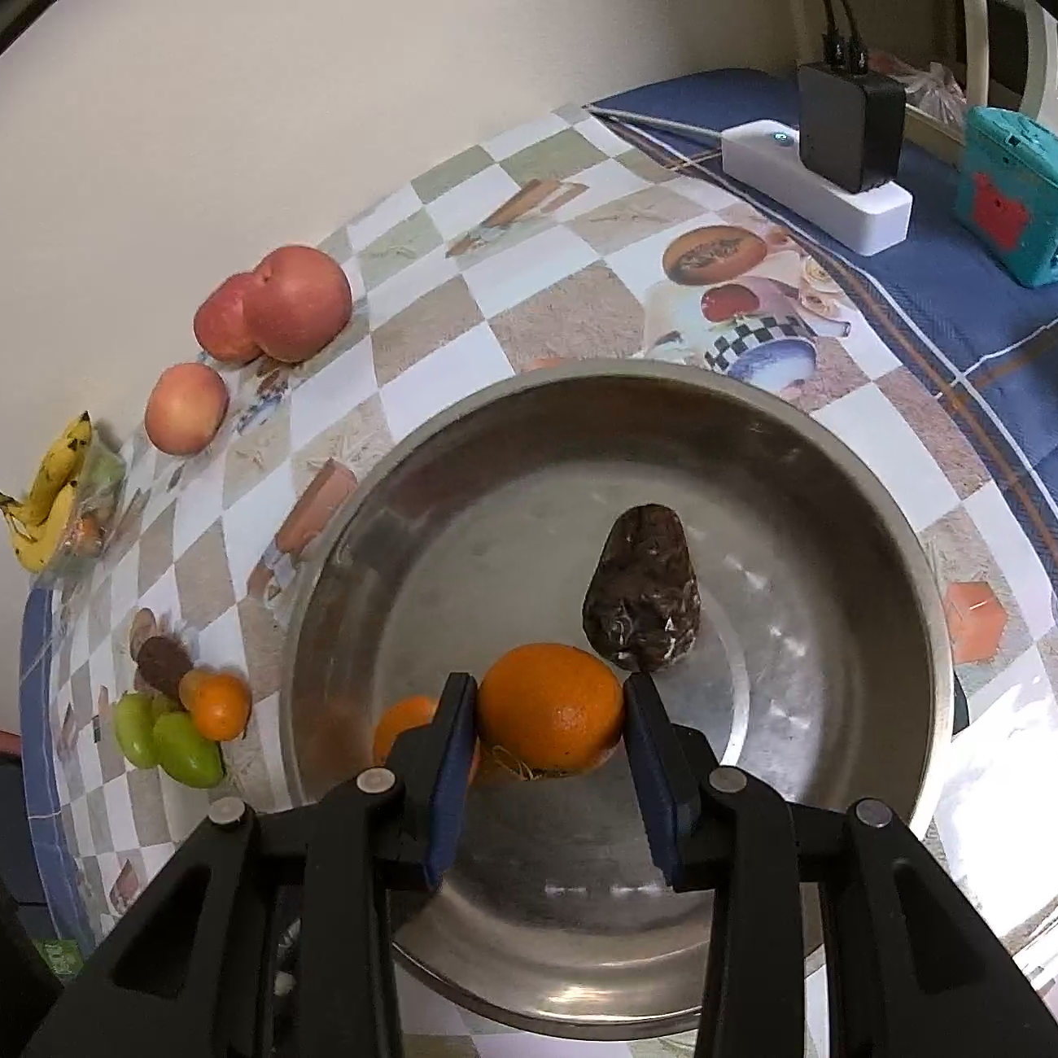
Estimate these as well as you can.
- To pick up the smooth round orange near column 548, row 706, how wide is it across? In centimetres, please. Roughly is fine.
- 3 cm
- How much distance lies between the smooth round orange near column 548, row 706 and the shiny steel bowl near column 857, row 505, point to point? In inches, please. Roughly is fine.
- 4 in
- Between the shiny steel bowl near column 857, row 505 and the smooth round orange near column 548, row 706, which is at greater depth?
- the shiny steel bowl
